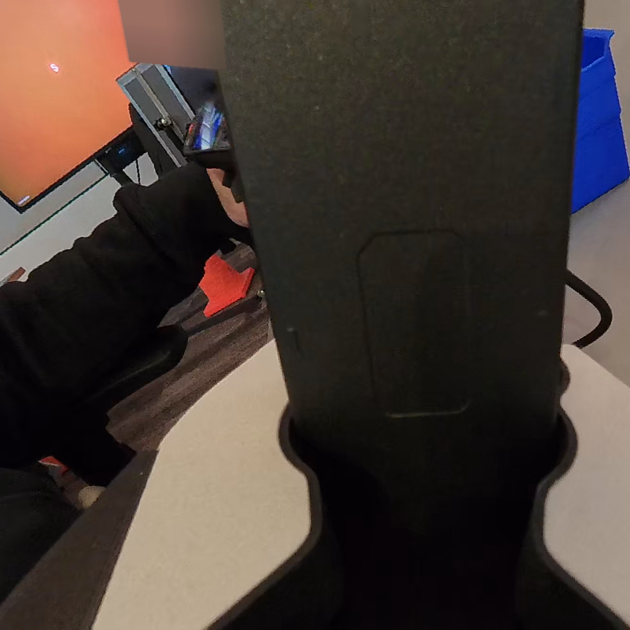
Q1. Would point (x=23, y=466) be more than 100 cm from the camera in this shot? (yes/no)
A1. No

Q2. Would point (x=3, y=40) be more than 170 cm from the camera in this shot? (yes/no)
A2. Yes

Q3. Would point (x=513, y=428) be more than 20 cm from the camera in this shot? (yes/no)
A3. No

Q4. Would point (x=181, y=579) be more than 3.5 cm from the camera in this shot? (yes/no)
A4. Yes

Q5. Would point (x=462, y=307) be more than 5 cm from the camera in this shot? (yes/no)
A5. Yes

